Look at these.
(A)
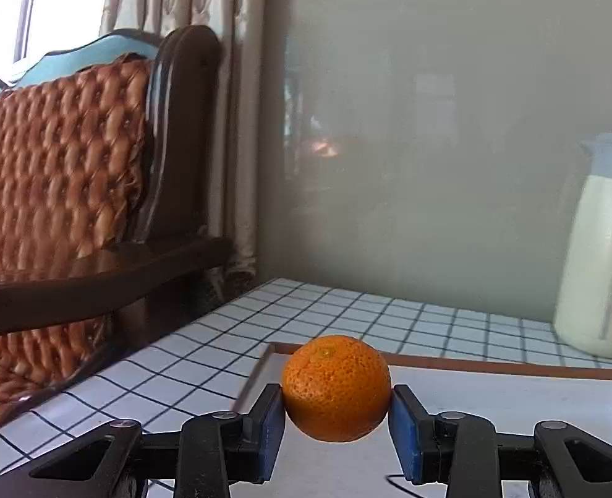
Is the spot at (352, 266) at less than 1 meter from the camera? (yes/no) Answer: Yes.
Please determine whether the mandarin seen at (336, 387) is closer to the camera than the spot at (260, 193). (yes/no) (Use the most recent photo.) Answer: Yes.
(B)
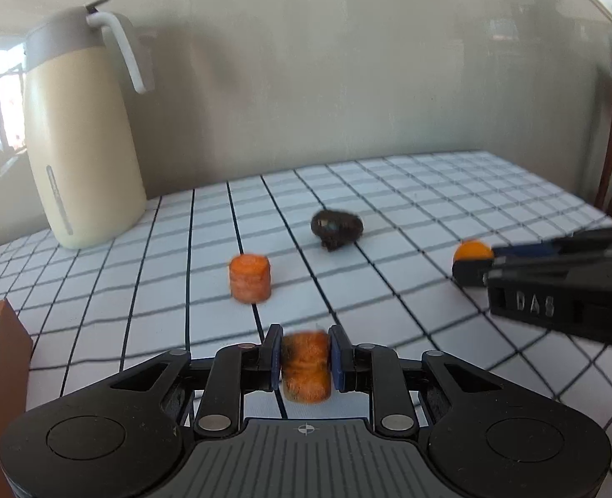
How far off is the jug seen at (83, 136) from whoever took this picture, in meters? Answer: 0.245
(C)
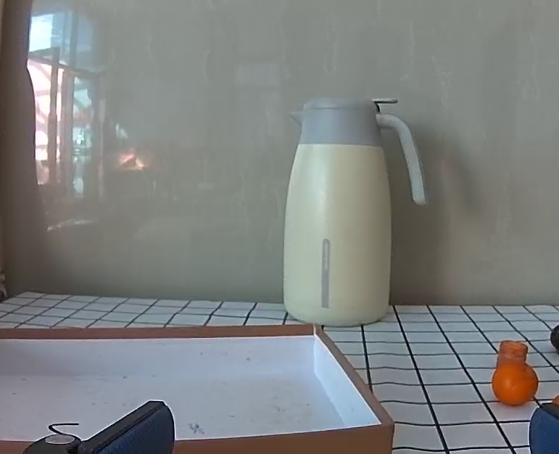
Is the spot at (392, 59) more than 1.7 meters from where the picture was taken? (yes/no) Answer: No.
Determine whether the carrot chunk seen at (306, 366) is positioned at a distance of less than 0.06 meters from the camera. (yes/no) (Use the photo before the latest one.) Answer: No.
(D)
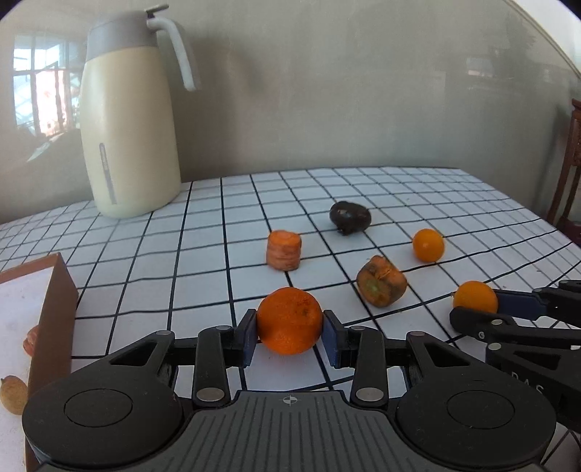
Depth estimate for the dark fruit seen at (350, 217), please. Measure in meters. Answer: 0.260
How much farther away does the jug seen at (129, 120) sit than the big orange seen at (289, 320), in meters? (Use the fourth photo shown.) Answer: 0.120
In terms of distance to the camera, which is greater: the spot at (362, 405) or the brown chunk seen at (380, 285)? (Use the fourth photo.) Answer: brown chunk seen at (380, 285)
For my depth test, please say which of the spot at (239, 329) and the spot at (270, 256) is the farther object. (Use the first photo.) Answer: spot at (270, 256)
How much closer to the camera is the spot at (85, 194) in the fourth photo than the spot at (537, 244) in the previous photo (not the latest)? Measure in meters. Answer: 0.352
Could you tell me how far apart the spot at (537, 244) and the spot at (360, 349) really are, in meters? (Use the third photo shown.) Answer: 0.365
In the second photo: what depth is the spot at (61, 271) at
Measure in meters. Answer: 0.259
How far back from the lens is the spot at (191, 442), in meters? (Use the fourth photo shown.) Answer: 0.043
